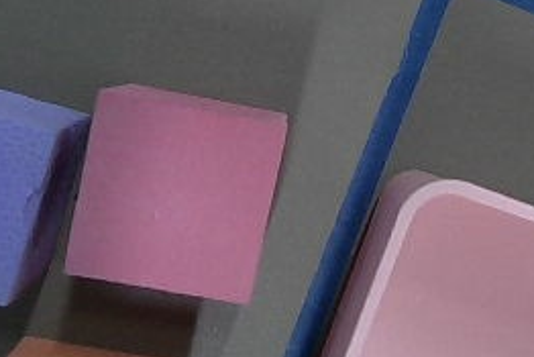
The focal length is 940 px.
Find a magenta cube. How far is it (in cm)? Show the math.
Pixel: (178, 176)
Opposite edges: (81, 175), (270, 211)
Apparent span = √((270 - 81)² + (211 - 175)²) = 192 px
True span ≈ 6.0 cm
Depth = focal length · true span / apparent span = 940 · 6.0 / 192 = 29.4 cm
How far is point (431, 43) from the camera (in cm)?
35.7
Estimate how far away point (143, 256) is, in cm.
29.7
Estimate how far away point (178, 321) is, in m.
0.36
